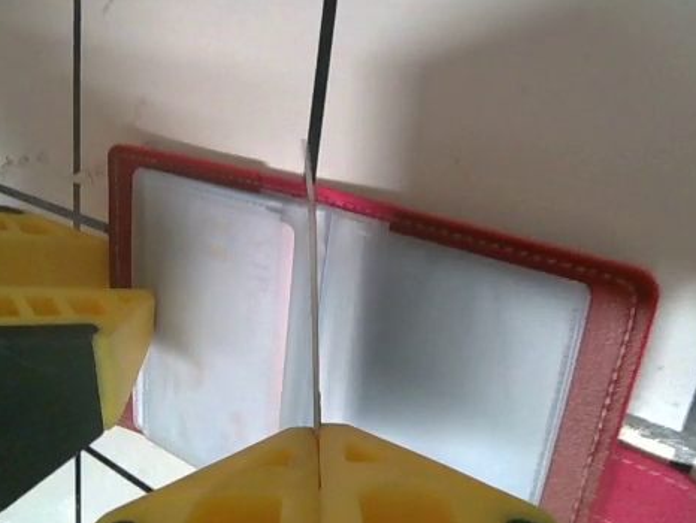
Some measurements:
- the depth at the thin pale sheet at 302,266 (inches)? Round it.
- Maybe 6 inches.
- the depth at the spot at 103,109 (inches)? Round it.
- Maybe 8 inches.
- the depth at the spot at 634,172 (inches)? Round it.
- Maybe 5 inches.
